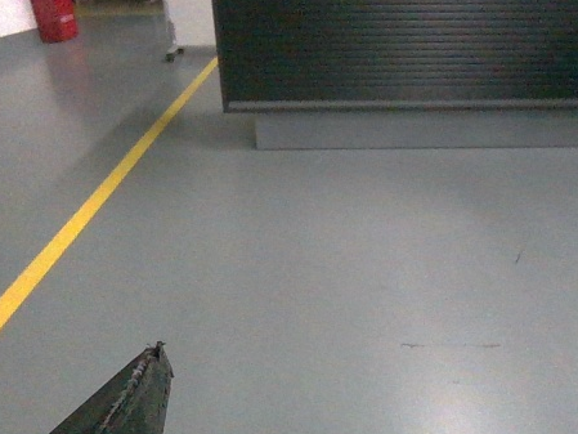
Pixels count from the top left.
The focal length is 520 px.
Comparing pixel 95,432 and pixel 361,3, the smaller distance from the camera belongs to pixel 95,432.
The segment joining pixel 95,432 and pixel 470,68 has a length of 1.64 m.
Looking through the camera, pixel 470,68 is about 1.54 m away.
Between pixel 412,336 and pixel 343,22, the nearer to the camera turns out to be pixel 412,336.
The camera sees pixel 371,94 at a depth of 1.59 m.
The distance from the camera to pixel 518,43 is 1.50 m.
